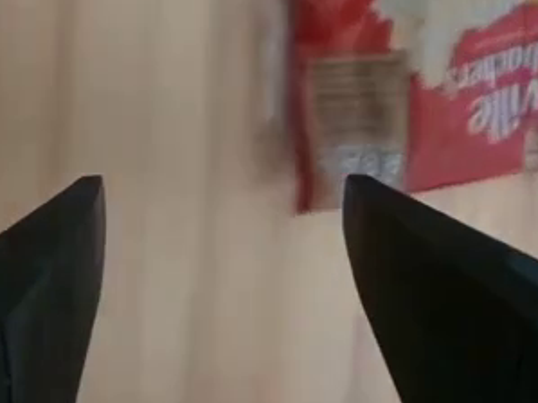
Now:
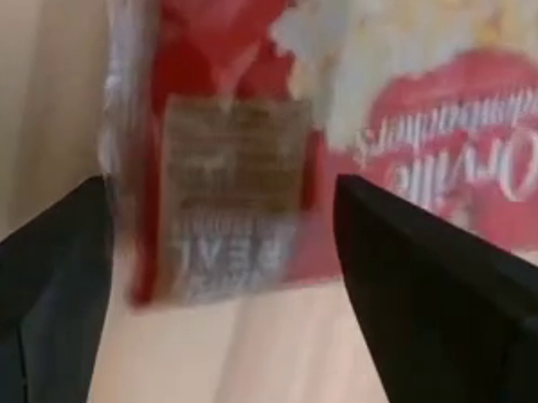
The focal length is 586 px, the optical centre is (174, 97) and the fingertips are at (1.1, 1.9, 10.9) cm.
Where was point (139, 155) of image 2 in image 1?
[291, 101]
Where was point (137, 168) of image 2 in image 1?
[291, 110]
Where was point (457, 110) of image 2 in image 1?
[521, 50]
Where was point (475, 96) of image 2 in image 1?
[535, 38]
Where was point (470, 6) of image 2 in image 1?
out of view
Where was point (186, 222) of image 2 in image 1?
[329, 147]
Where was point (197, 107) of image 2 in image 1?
[327, 63]
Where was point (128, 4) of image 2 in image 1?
out of view
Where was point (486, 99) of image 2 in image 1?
out of view
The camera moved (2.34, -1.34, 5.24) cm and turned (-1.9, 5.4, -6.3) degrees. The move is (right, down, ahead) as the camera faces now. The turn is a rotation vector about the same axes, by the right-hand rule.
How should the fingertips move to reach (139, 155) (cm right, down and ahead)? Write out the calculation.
Same point in image 1: (291, 101)
Lens distortion: small
With the camera's turn undone = (291, 101) rotated by (1.9, -5.4, 6.3) degrees = (235, 91)
Disparity in x = 235 − 139 = 96 px
Pixels from centre = 235 − 174 = 61 px
Depth = (focal length × move right − pixels from centre × move ahead) ÷ disparity = (586 × 2.34 − 61 × 5.24) ÷ 96 = (1371.24 − 319.64) ÷ 96 = 1051.6 ÷ 96 = 11.0 cm
Right of the camera = (x − centre x) × depth ÷ focal length = (139 − 174) × 11.0 ÷ 586 = -0.7 cm
Down from the camera = (y − centre y) × depth ÷ focal length = (155 − 97) × 11.0 ÷ 586 = 1.1 cm
Offset = (right, down, depth) − fingertips = (-0.7, 1.1, 11.0) − (1.1, 1.9, 10.9) = (-1.8, -0.8, 0.1) cm
Between the fingers? yes
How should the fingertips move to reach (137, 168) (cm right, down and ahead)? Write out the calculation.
Same point in image 1: (291, 110)
Lens distortion: small
With the camera's turn undone = (291, 110) rotated by (1.9, -5.4, 6.3) degrees = (233, 100)
Disparity in x = 233 − 137 = 96 px
Pixels from centre = 233 − 174 = 59 px
Depth = (focal length × move right − pixels from centre × move ahead) ÷ disparity = (586 × 2.34 − 59 × 5.24) ÷ 96 = (1371.24 − 309.16) ÷ 96 = 1062.08 ÷ 96 = 11.1 cm
Right of the camera = (x − centre x) × depth ÷ focal length = (137 − 174) × 11.1 ÷ 586 = -0.7 cm
Down from the camera = (y − centre y) × depth ÷ focal length = (168 − 97) × 11.1 ÷ 586 = 1.3 cm
Offset = (right, down, depth) − fingertips = (-0.7, 1.3, 11.1) − (1.1, 1.9, 10.9) = (-1.8, -0.6, 0.2) cm
Between the fingers? yes
